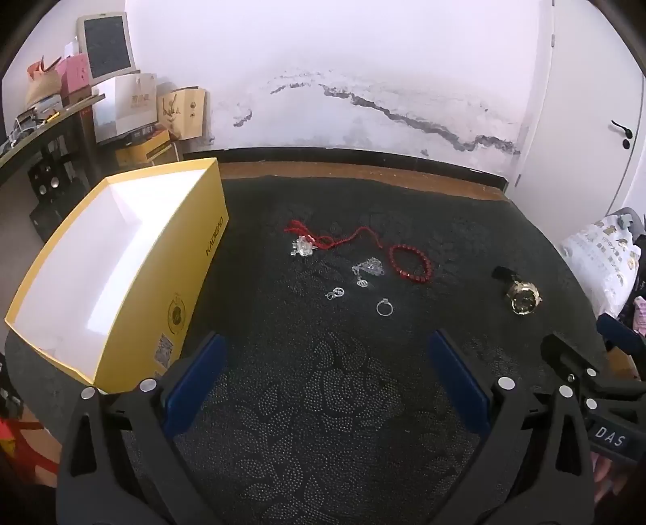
Does the gap between the lens and the point at (409,345) exceed 20 cm?
A. Yes
B. No
A.
Does the gap between the lens and the point at (369,256) exceed 55 cm?
A. Yes
B. No
B.
Does the gap between the lens and the point at (416,347) exceed 40 cm?
A. No
B. Yes
A.
Does the gap between the lens and the point at (511,344) exceed 10 cm?
A. No
B. Yes
B.
Does the gap between the lens and the point at (415,254) exceed 20 cm?
A. Yes
B. No
A.
Does the gap between the lens and the point at (412,242) exceed 20 cm?
A. No
B. Yes
B.
What's the depth of the point at (514,130) in this frame?
A. 69.7 cm
B. 121.8 cm
B.
How long would a straight line from the point at (416,347) to the point at (511,344) be?
A. 7.3 cm
B. 13.9 cm
C. 3.8 cm
B.
